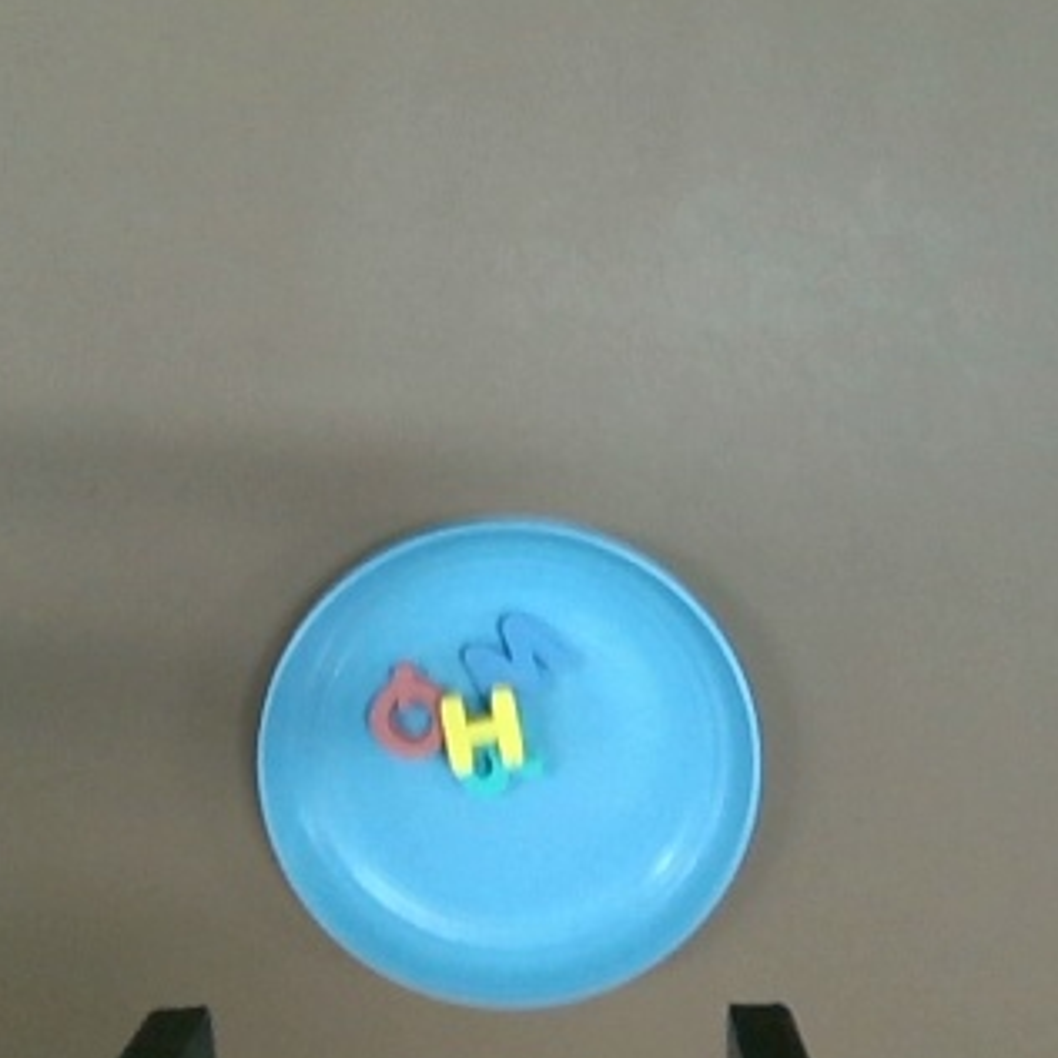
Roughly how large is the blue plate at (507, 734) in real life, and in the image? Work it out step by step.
Real size ≈ 19.4 cm
Edges: (259, 763), (758, 763)
Size in pixels = 758 - 259 = 499 px
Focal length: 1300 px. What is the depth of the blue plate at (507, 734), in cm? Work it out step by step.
Depth = focal length × real size / size in pixels = 1300 × 19.4 / 499 = 50.5 cm
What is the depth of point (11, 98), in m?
0.483
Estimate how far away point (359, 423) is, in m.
0.505
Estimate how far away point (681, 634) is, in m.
0.507
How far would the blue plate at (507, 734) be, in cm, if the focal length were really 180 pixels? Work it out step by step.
Depth = focal length × real size / size in pixels = 180 × 19.4 / 499 = 7.0 cm
